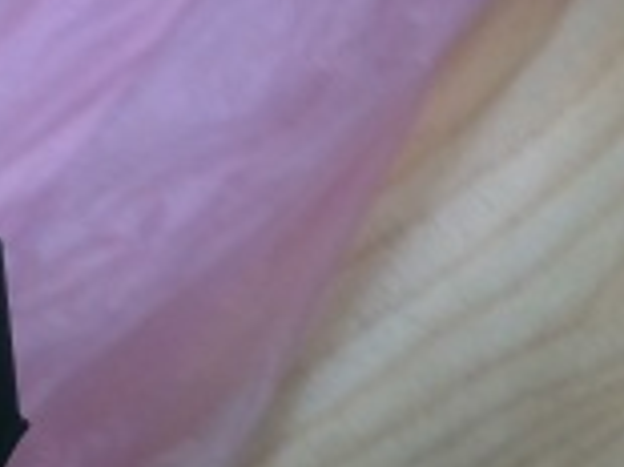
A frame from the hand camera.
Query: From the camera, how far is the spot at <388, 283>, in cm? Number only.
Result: 14.6
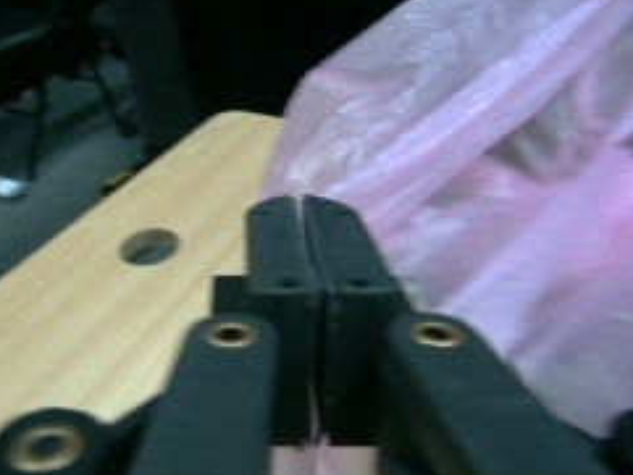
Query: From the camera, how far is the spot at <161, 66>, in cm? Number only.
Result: 148.6
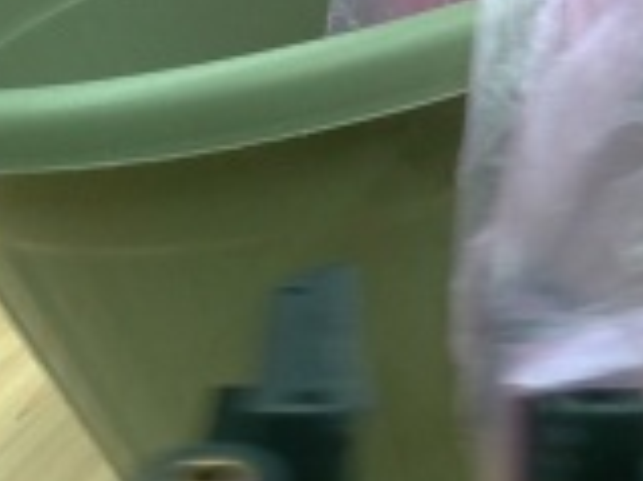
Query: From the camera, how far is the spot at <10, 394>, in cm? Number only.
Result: 40.0
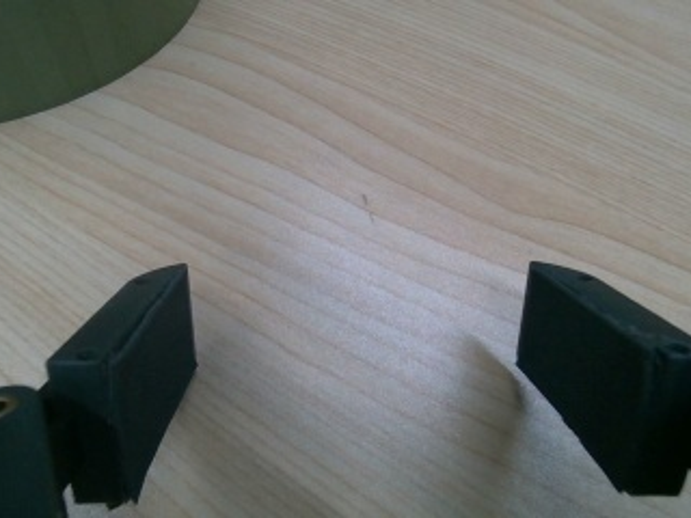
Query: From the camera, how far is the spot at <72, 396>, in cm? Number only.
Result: 5.8
